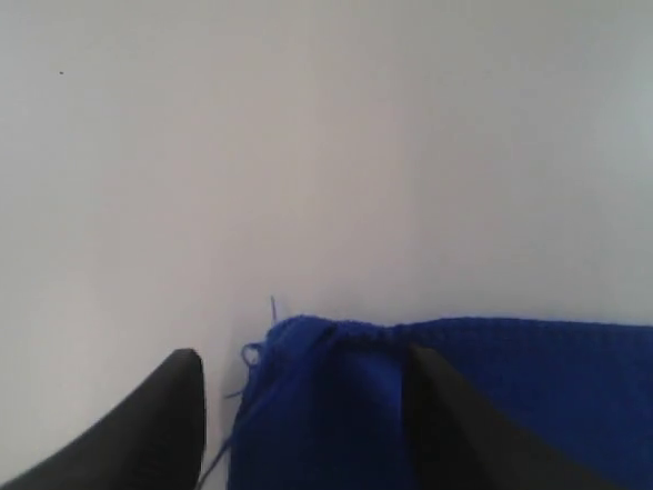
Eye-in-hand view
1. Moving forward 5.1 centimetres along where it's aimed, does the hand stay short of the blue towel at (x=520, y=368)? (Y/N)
N
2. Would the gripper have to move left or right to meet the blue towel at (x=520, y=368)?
right
